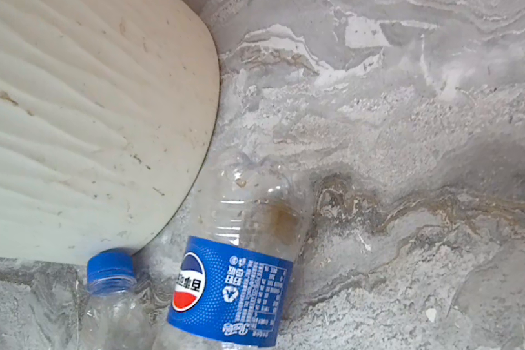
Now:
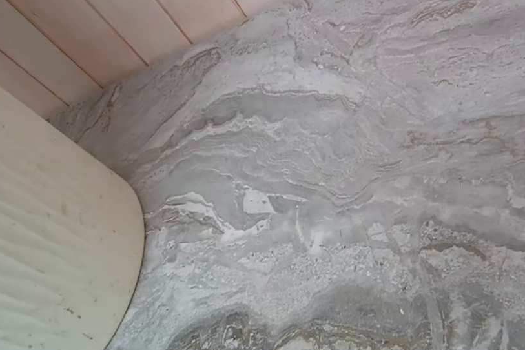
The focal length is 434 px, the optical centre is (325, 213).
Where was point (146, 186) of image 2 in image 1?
[221, 21]
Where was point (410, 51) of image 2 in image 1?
out of view
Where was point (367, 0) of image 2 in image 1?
out of view
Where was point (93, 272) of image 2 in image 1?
[163, 115]
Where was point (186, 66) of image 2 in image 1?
out of view
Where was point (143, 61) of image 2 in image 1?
out of view
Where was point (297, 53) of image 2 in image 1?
out of view
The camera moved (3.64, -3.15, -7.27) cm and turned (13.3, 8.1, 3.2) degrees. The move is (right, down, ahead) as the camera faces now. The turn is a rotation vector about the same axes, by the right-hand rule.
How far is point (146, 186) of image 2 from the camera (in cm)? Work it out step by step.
Match in image 1: (221, 21)
Lens distortion: small, but non-square pixels can throw off triangulation
Depth by eye ~ 42.3 cm
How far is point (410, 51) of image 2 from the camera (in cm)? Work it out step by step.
Match in image 1: out of view, so can't triangulate
Depth by eye ~ 35.1 cm
